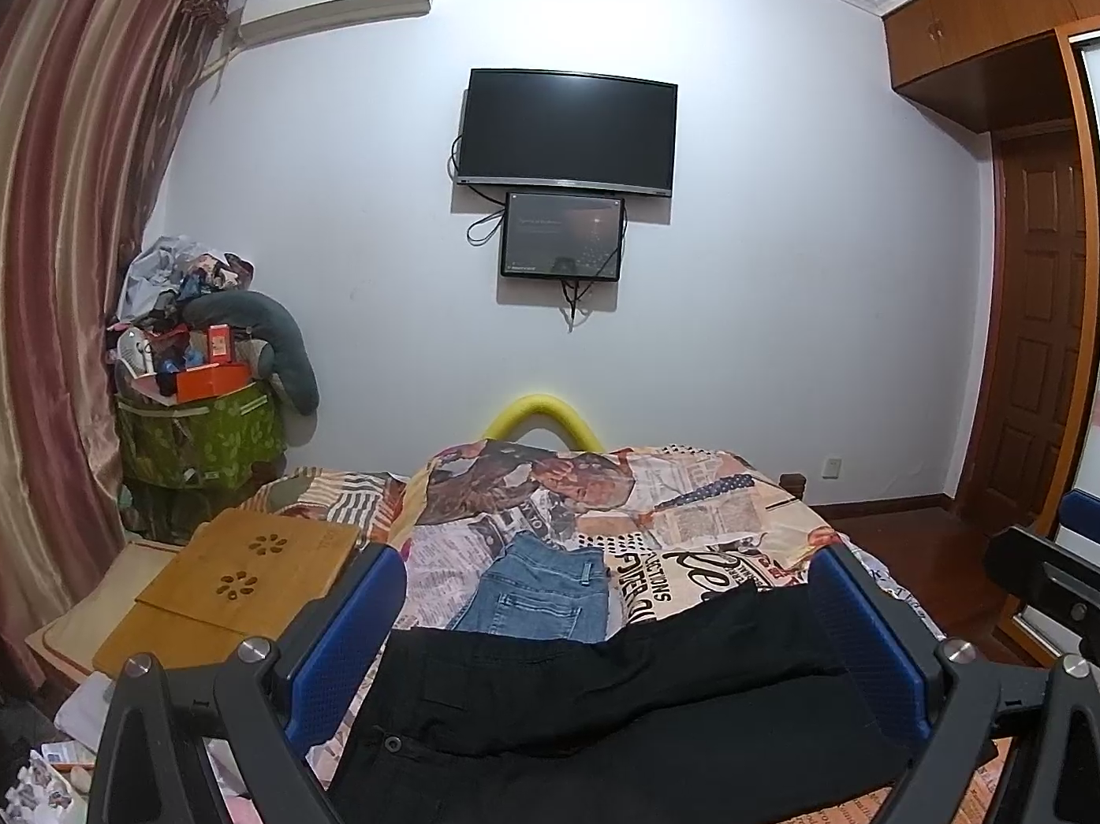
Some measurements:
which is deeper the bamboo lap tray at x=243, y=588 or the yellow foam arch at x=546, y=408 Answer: the yellow foam arch
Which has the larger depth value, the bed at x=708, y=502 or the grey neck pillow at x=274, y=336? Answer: the grey neck pillow
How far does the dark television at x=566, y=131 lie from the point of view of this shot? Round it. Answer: about 140cm
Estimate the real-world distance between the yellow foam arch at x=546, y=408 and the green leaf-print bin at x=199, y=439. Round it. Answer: about 119cm
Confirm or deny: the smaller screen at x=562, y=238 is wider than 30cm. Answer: yes
